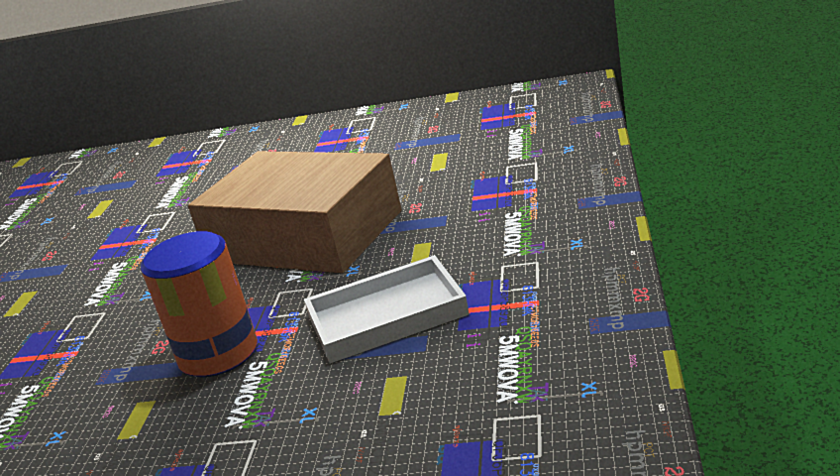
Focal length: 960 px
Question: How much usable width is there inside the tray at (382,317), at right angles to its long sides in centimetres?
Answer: 7.6

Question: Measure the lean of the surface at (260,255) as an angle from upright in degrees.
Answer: 0

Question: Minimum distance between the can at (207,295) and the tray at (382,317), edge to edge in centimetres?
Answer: 5.1

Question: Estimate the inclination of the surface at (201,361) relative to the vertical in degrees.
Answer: 0

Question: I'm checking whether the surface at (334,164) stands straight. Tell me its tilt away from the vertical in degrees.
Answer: 90

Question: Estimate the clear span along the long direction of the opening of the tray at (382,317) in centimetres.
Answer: 12.1

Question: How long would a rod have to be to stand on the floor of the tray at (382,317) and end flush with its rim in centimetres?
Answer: 1.5

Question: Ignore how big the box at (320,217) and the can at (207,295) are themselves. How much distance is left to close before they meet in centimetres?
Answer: 10.9

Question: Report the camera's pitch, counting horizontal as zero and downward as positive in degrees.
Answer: 28

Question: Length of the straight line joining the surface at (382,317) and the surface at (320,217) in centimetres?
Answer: 13.1

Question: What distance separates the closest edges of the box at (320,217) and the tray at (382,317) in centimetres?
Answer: 5.8

